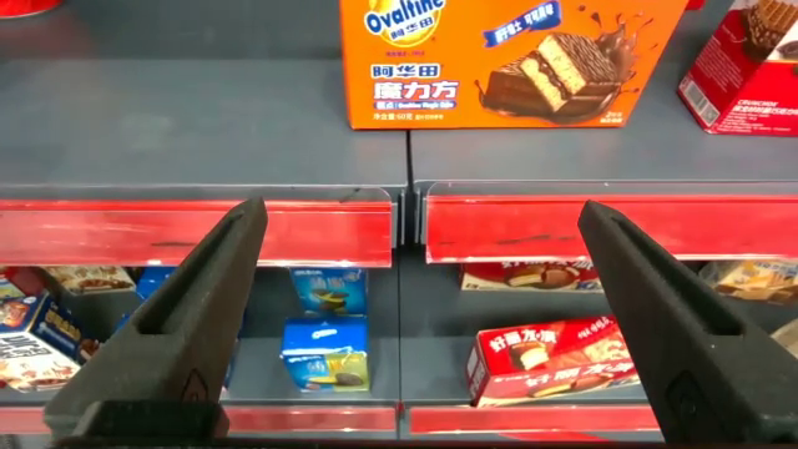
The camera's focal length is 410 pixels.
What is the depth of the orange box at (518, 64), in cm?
22.7
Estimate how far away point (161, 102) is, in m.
0.28
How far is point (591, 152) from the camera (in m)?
0.24
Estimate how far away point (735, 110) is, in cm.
24.1
